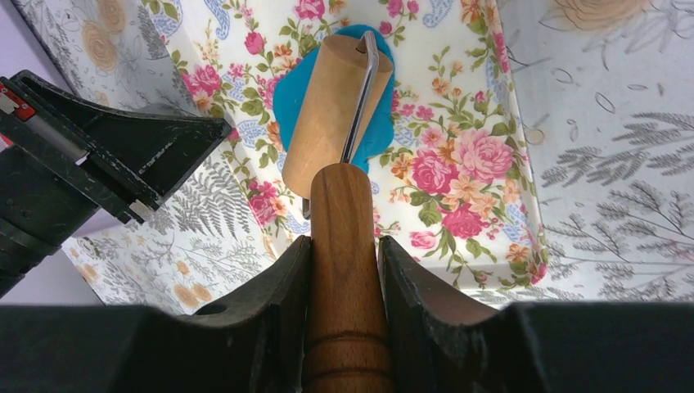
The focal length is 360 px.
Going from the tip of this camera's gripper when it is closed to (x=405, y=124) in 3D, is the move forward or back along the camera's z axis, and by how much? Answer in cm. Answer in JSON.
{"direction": "forward", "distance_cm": 7.3}

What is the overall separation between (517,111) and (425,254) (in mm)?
120

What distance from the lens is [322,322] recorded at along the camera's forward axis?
109 mm

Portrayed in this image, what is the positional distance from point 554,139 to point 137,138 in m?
0.26

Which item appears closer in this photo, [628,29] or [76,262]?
[628,29]

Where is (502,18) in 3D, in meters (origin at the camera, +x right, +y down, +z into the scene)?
(0.076, -0.091, 0.176)

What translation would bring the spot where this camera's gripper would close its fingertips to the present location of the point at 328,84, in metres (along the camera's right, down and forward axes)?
(-0.010, -0.077, 0.032)

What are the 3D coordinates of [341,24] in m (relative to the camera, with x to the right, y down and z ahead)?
(-0.005, -0.104, 0.207)

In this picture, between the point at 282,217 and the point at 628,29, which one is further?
the point at 282,217

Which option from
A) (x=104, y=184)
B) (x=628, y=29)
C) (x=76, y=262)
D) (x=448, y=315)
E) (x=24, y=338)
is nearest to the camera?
(x=24, y=338)

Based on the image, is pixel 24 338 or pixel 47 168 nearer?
pixel 24 338

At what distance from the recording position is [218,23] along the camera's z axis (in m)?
0.24

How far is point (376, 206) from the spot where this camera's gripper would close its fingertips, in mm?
116

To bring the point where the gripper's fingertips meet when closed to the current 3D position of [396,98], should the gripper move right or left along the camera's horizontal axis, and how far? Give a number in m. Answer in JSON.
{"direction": "right", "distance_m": 0.029}

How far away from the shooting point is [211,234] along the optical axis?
1.220ft

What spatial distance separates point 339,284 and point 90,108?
0.20 metres

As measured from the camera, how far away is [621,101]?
173 millimetres

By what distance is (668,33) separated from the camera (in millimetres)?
154

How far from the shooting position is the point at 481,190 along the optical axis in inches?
8.79

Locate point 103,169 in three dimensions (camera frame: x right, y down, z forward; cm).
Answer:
(-15.0, -1.8, 21.2)

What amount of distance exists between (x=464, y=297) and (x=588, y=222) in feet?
0.55

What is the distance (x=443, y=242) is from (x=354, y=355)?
0.17 meters

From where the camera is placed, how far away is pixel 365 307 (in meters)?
0.11

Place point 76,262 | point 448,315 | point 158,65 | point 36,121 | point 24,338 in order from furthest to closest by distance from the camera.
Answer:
point 76,262
point 158,65
point 36,121
point 448,315
point 24,338

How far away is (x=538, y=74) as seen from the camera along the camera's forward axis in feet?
0.59

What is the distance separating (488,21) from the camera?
178 millimetres

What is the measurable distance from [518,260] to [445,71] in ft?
0.44
